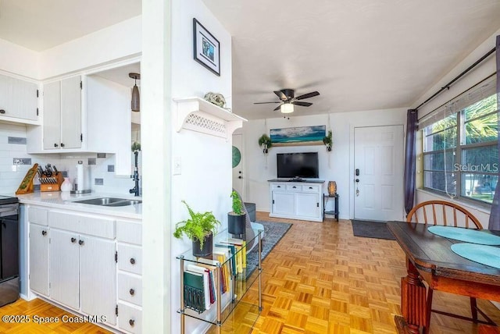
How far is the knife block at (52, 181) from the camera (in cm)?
237.3
